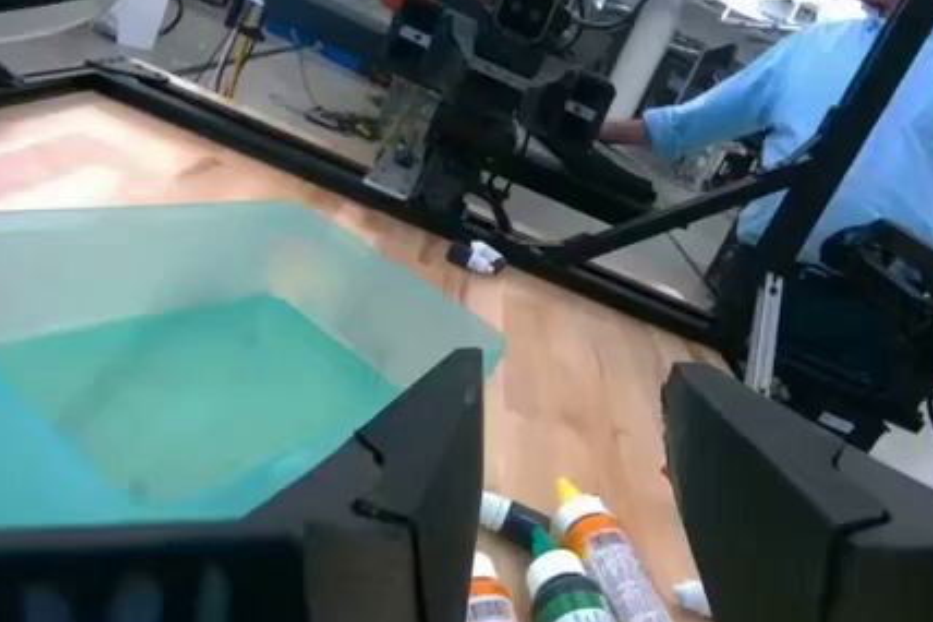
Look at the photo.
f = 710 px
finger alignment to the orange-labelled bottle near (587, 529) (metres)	right: 0.02; down: 0.18
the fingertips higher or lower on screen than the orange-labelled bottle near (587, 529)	higher
